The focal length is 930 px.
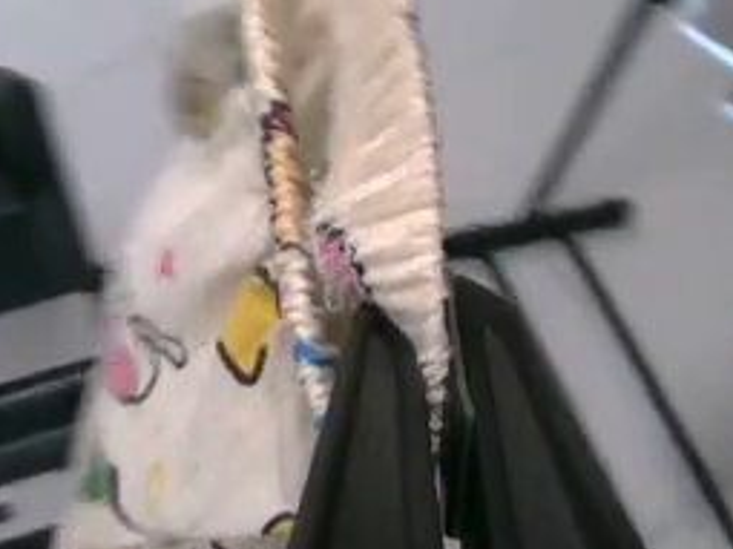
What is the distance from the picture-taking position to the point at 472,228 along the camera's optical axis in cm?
136.4

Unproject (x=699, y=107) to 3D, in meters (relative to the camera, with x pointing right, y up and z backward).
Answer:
(0.587, 0.293, -1.678)

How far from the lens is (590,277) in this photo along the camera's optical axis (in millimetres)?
1413

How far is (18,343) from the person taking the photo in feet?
1.96

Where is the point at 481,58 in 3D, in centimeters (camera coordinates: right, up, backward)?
(19.5, 36.9, -163.6)

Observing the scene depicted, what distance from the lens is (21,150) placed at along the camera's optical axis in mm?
654

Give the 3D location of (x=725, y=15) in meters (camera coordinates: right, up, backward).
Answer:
(0.655, 0.472, -1.745)

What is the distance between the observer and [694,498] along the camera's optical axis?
124.1cm

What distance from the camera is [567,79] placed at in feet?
5.40

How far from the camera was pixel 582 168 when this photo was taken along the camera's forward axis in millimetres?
1539

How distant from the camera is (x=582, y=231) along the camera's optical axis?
1.45m

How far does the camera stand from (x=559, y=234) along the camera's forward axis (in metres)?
1.43

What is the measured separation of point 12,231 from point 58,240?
0.03m
